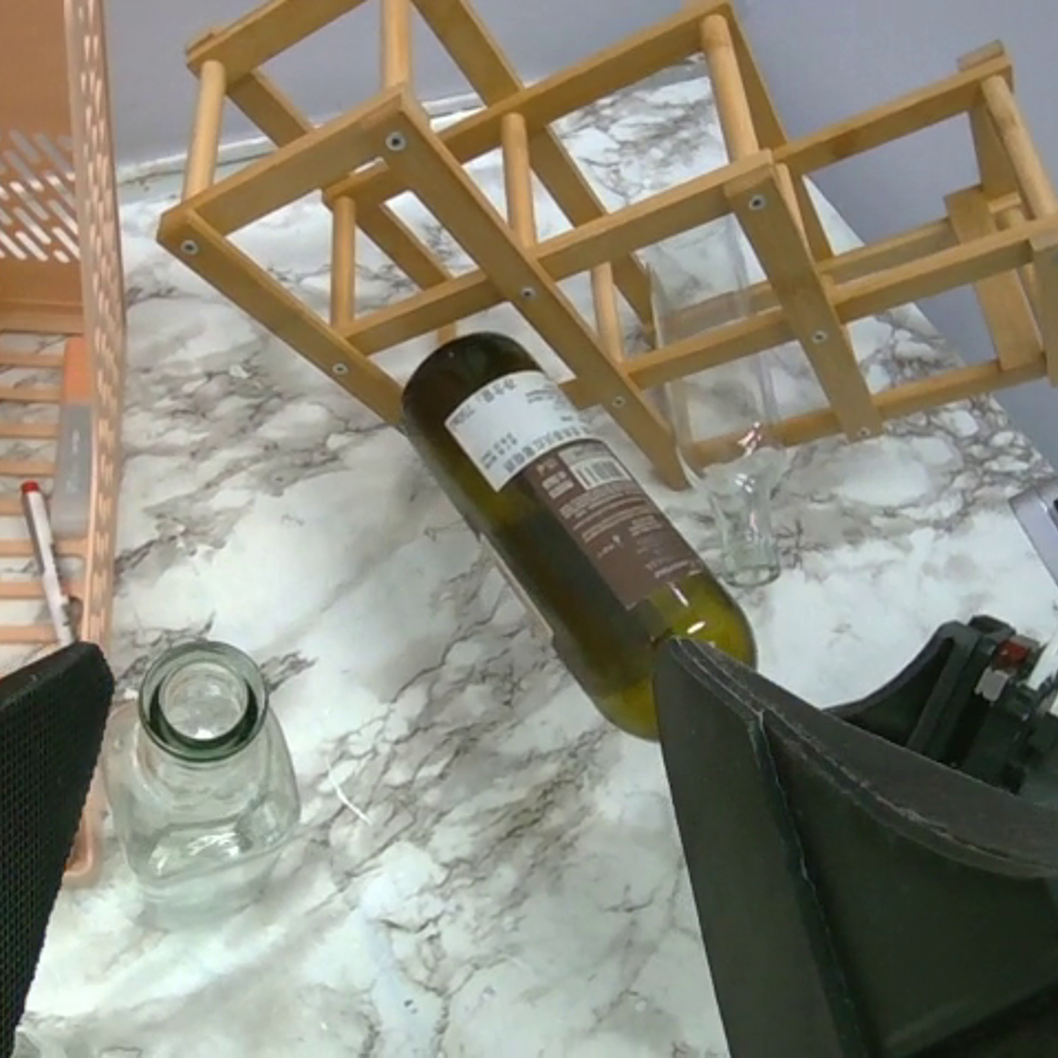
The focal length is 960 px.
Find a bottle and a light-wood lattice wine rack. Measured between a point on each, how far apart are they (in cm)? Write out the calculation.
Bottle: at (607, 574), depth ~ 39.1 cm
Light-wood lattice wine rack: at (1003, 243), depth ~ 42.5 cm
Difference across the image ~ 23.7 cm
Depth difference = 42.5 - 39.1 = 3.4 cm
Total distance = sqrt(difference across the image**2 + depth difference**2) = sqrt(23.7**2 + 3.4**2) = 23.9 cm
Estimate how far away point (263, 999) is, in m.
0.425
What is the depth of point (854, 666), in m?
0.574
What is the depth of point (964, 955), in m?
0.068
